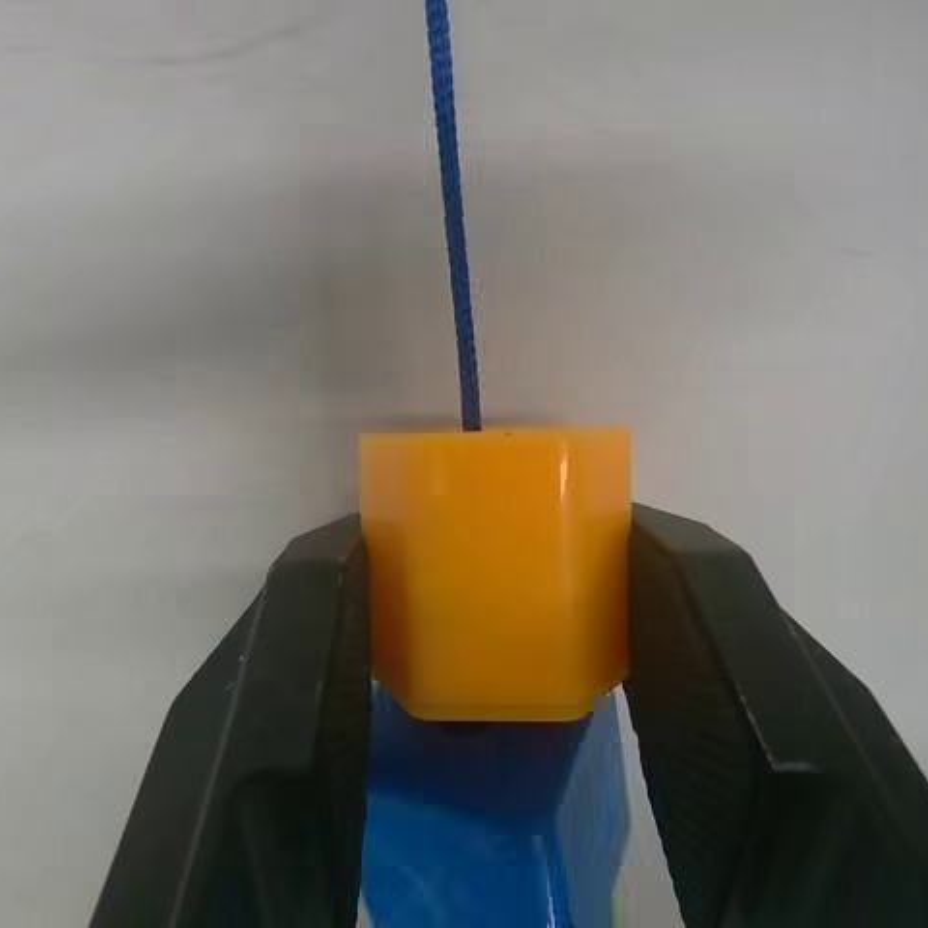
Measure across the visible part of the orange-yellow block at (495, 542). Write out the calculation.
True size ≈ 3.2 cm
Edges: (495, 430), (495, 722)
Apparent size = 722 − 430 = 292 px
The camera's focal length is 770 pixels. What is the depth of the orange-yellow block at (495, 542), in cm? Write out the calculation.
Depth = focal length × true size / apparent size = 770 × 3.2 / 292 = 8.4 cm
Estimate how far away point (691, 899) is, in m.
0.072
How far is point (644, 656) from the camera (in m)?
0.082
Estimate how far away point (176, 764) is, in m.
0.062
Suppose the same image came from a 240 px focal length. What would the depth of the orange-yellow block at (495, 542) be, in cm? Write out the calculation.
Depth = focal length × true size / apparent size = 240 × 3.2 / 292 = 2.6 cm
